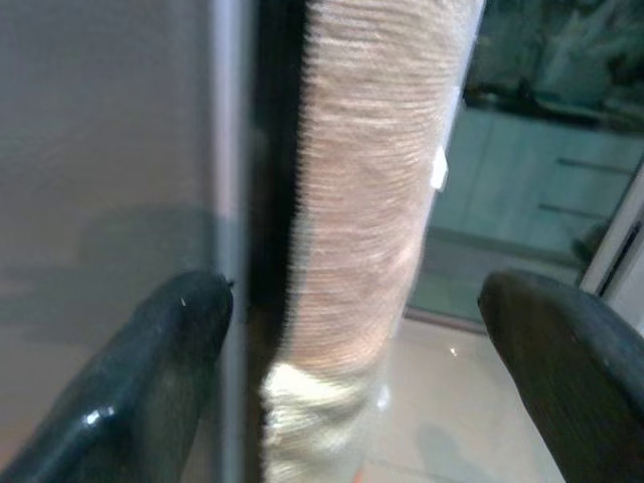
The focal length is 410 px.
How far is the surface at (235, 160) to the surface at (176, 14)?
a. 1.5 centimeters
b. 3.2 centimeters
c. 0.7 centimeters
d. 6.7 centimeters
b
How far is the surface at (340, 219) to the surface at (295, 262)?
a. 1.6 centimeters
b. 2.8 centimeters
a
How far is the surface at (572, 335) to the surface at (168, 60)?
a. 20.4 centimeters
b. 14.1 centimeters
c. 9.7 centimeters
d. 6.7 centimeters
c
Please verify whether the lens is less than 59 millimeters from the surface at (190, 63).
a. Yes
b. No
b
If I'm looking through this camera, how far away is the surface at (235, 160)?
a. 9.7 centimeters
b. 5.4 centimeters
a
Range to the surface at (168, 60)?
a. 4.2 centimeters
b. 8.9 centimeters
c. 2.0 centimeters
b
